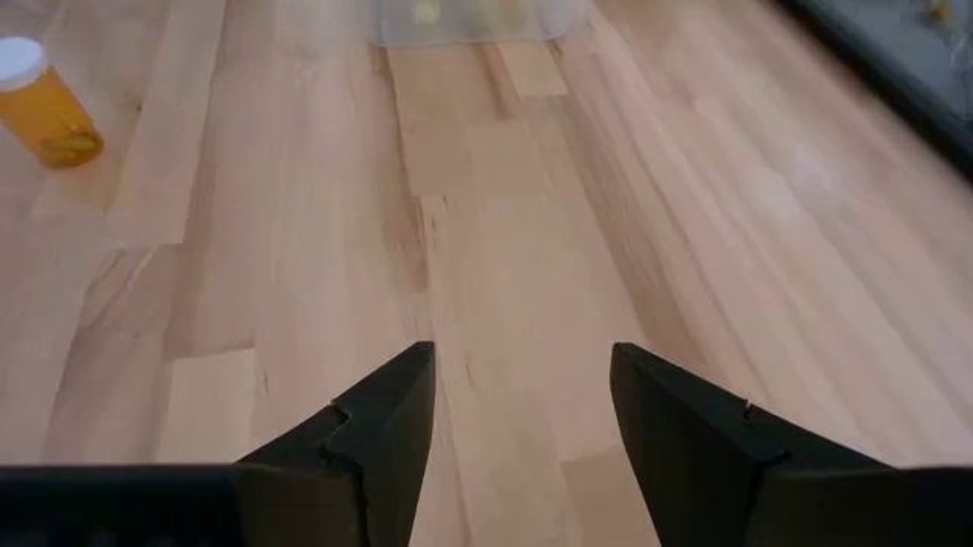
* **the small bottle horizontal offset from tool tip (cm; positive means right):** -28
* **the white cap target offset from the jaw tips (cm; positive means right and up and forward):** (-27, 7, 21)
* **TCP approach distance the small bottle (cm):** 22
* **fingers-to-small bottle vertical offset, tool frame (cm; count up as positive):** 4
